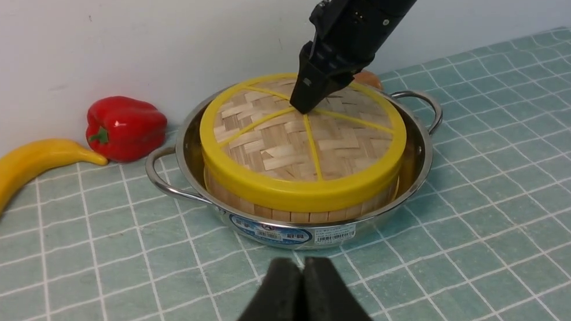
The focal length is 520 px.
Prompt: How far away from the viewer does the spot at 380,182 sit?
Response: The z-distance from the camera to the spot at 380,182 is 47.6 cm.

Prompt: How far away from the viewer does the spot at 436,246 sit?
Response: The z-distance from the camera to the spot at 436,246 is 50.1 cm.

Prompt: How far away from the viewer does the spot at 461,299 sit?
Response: The z-distance from the camera to the spot at 461,299 is 45.5 cm.

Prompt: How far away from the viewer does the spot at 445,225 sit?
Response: The z-distance from the camera to the spot at 445,225 is 52.2 cm.

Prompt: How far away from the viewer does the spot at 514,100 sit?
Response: The z-distance from the camera to the spot at 514,100 is 70.1 cm.

